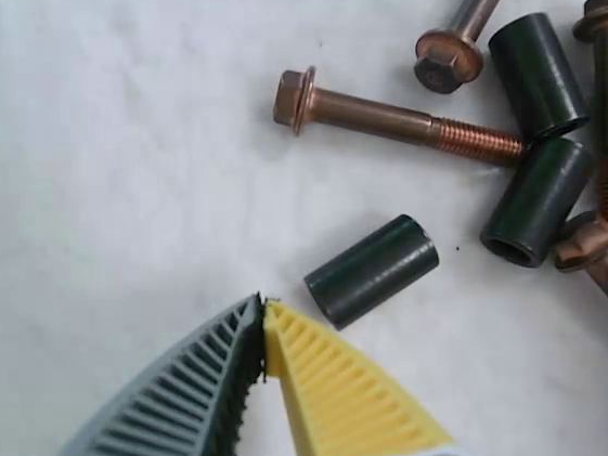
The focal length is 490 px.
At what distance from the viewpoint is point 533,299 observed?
14.4cm

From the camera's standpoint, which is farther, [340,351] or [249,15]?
[249,15]

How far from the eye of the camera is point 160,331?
145 millimetres

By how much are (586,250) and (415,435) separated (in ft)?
0.28

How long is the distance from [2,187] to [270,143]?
0.09m

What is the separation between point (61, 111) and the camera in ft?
0.52

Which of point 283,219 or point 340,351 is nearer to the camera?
point 340,351

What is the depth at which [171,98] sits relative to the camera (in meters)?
0.16

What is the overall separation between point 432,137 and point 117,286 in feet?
0.35

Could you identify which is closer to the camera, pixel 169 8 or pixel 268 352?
pixel 268 352

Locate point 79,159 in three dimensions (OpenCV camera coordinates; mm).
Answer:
(-72, -22, 156)

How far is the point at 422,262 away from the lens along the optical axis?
0.14 metres

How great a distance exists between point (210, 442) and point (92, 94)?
0.400 ft

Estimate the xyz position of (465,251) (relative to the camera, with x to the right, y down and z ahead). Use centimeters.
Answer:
(4.8, 0.7, 14.7)

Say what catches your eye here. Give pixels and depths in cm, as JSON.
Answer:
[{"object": "lone black sleeve", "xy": [371, 270], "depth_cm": 13.6}]

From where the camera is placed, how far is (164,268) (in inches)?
5.88

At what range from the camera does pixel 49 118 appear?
0.16m

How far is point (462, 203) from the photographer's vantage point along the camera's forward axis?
0.490 ft
